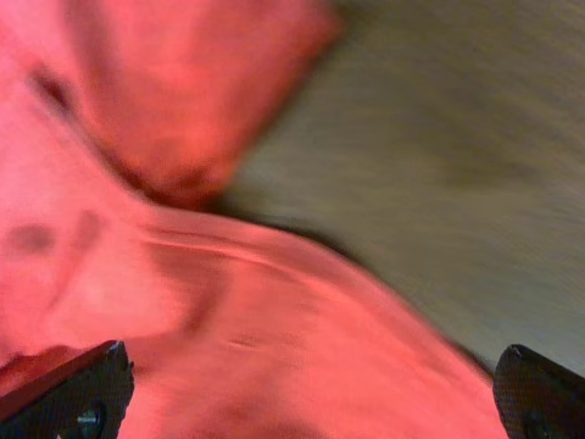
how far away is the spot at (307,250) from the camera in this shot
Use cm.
15.8 centimetres

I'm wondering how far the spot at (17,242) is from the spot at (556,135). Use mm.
238 millimetres

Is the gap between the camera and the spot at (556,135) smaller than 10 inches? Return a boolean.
true

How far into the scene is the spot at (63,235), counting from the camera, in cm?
19.0 centimetres

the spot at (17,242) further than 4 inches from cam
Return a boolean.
true

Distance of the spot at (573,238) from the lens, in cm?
13.1 centimetres

